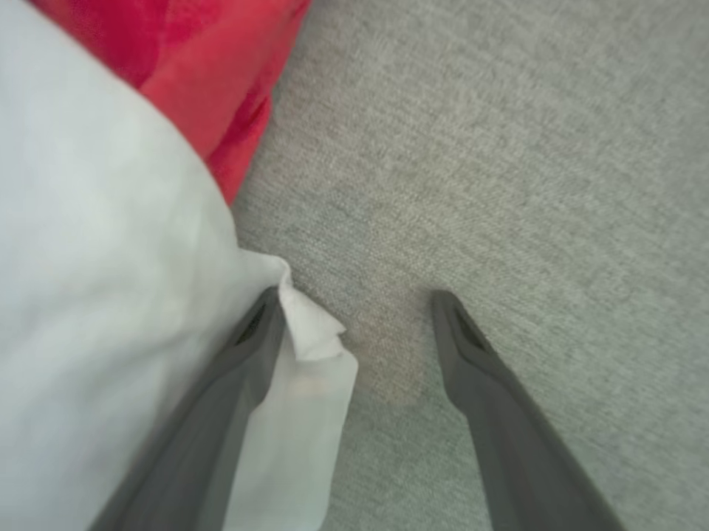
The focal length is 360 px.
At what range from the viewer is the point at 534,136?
0.296ft

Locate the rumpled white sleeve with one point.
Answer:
(18, 295)

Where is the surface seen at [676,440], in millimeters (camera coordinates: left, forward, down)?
(-92, 104, 50)

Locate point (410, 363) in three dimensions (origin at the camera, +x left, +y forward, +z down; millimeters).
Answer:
(-15, 100, 27)

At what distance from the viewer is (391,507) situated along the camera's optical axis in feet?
0.355

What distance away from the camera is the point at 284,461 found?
98 millimetres

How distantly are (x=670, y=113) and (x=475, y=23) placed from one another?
0.177 ft

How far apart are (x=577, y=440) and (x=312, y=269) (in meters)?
0.089

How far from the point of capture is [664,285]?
0.316 feet

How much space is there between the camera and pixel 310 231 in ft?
0.307

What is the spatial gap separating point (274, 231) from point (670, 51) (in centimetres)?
10.9

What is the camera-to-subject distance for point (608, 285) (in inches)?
3.78

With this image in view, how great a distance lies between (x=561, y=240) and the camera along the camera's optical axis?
9.4 centimetres

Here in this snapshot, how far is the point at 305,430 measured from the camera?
10.0cm

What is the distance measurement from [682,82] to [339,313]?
10.5cm
